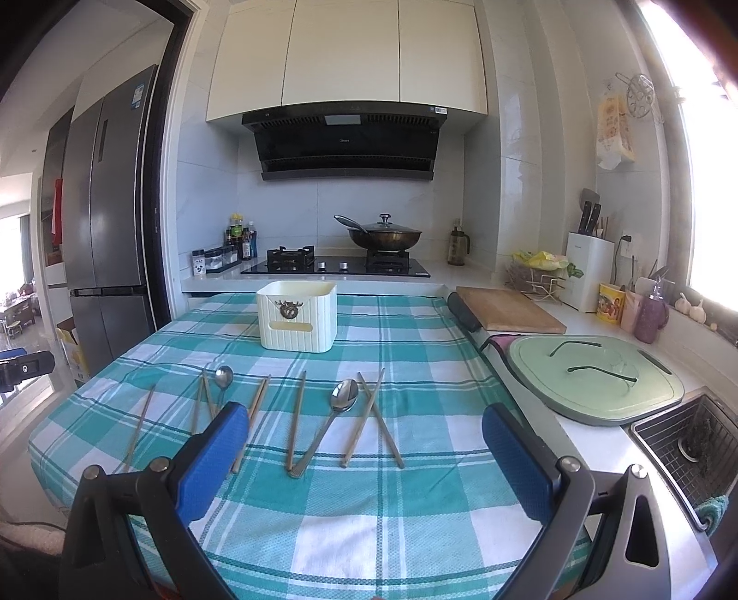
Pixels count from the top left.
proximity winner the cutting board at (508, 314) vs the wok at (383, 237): The cutting board
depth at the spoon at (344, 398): 42.1 cm
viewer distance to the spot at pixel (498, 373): 47.2 cm
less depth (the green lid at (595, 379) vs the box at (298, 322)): The green lid
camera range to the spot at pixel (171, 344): 57.5 cm
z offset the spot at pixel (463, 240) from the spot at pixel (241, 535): 108.4 cm
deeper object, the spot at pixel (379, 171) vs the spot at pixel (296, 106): The spot at pixel (379, 171)
